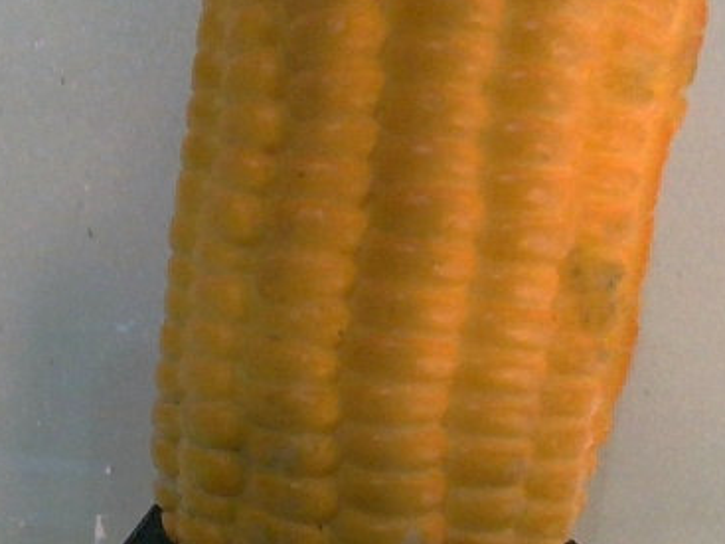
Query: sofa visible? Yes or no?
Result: No.
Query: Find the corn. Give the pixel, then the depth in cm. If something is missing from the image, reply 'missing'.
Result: x=433, y=287, 6.1 cm
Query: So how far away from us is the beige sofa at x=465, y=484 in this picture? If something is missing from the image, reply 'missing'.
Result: missing
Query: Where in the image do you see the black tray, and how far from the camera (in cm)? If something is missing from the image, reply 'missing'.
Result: missing
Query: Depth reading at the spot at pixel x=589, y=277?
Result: 6.5 cm.
